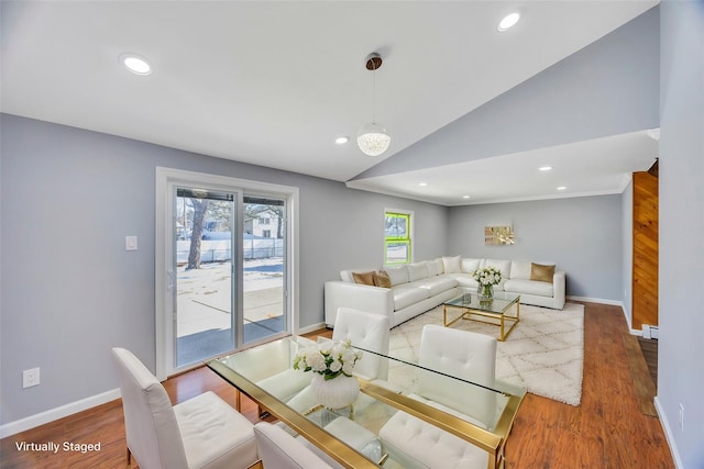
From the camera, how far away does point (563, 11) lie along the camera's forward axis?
80.9 inches

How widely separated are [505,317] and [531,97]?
3.10 m

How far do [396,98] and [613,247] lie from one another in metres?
5.63

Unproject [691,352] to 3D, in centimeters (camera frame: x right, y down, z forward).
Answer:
(172, 60, 143)

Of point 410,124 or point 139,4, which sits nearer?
point 139,4

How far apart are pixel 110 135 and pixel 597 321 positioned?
6.59 metres

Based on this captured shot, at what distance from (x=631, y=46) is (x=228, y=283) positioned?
14.5ft

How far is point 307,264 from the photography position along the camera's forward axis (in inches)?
158

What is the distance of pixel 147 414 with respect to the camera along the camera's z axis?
1.11m

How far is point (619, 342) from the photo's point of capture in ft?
11.7

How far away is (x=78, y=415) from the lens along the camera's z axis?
2.20m

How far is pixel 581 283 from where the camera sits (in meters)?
5.71

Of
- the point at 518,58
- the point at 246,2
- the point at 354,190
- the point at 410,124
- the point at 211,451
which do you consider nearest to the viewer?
the point at 211,451

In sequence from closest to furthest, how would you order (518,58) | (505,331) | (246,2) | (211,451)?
1. (211,451)
2. (246,2)
3. (518,58)
4. (505,331)

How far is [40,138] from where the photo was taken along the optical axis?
6.81 ft

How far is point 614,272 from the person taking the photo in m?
5.39

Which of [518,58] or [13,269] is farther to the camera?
[518,58]

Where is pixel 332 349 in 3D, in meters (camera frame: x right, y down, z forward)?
(-0.10, 0.58, 1.42)

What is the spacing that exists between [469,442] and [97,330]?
283 centimetres

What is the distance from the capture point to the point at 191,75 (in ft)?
6.23

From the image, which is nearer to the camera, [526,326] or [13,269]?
[13,269]

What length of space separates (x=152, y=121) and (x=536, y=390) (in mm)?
3989

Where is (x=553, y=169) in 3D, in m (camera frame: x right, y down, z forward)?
(2.60, -0.84, 3.63)
